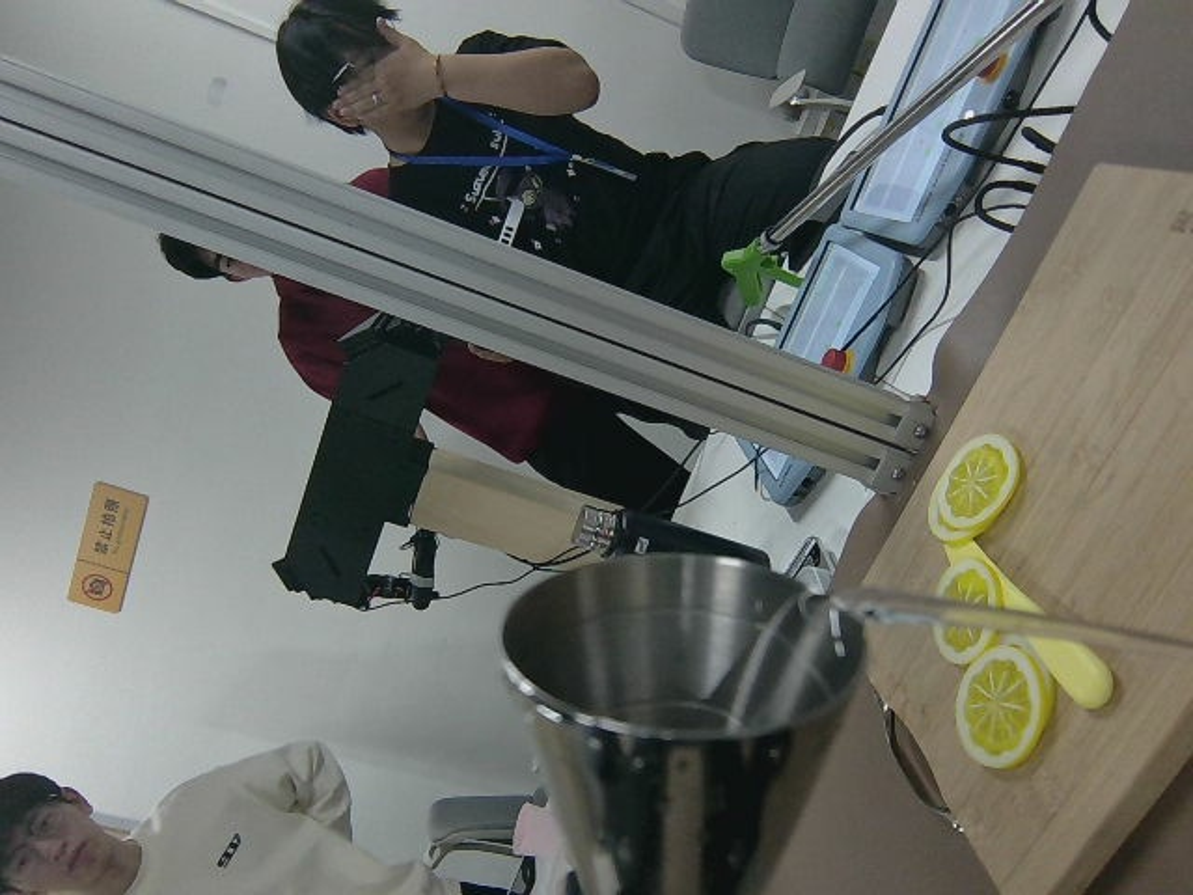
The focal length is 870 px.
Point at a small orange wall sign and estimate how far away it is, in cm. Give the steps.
Position in the image: (109, 539)
Edge pixels: (80, 541), (132, 553)
Size in pixels = √((132 − 80)² + (553 − 541)²) = 53 px
Physical size ≈ 14.9 cm
Depth = focal length × physical size / size in pixels = 870 × 14.9 / 53 = 244.6 cm
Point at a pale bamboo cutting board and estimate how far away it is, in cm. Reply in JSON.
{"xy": [1087, 377], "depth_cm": 44.9}
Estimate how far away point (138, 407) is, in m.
2.433
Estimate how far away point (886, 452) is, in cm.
59.2
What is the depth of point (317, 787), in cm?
176.3
